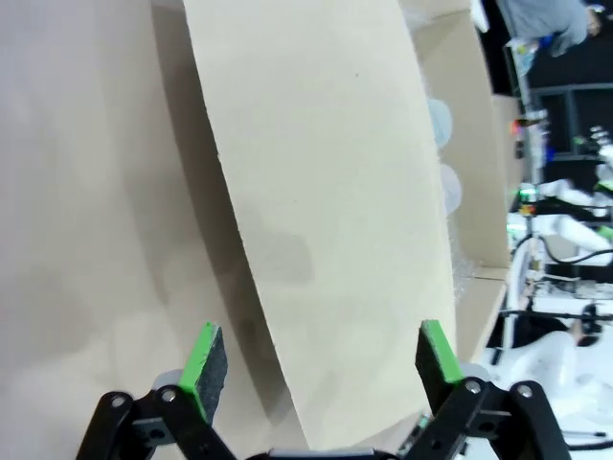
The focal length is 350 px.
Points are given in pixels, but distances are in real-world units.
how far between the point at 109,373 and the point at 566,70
Somewhere around 5409 mm.
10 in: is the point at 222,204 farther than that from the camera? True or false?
False
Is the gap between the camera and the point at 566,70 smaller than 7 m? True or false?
True
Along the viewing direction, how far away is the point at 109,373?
147 mm from the camera.
